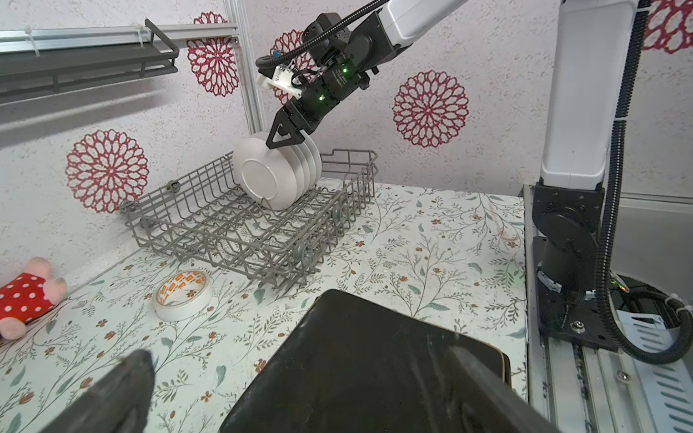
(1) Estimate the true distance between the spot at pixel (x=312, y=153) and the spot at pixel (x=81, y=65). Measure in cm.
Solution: 45.4 cm.
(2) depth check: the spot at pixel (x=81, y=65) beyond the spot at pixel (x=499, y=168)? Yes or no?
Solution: No.
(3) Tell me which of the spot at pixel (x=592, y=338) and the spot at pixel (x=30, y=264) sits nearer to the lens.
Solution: The spot at pixel (x=592, y=338).
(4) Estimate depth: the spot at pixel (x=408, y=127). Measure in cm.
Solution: 79.5 cm.
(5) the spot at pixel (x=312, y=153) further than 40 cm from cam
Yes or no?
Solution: Yes.
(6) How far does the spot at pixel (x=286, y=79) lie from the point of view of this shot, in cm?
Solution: 52.0 cm.
